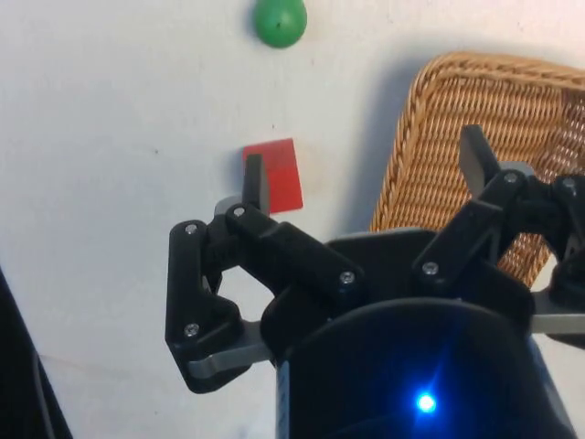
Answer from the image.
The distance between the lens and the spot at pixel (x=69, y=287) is 0.622m.
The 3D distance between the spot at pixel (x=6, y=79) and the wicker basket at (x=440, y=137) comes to 0.386m.
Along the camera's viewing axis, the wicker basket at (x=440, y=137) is 0.523m out.
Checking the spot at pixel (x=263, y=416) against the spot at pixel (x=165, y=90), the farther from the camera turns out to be the spot at pixel (x=263, y=416).
